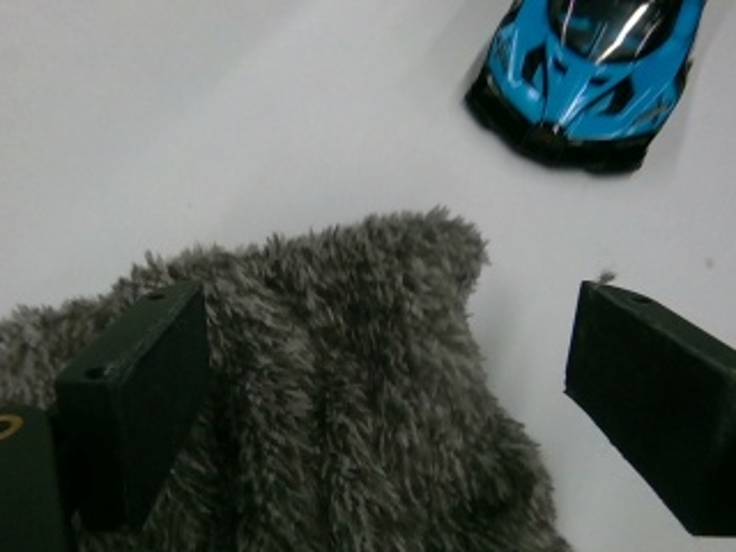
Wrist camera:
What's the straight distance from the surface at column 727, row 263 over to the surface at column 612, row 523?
I'd say 9.7 cm.
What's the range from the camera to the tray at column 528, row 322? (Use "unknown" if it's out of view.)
unknown
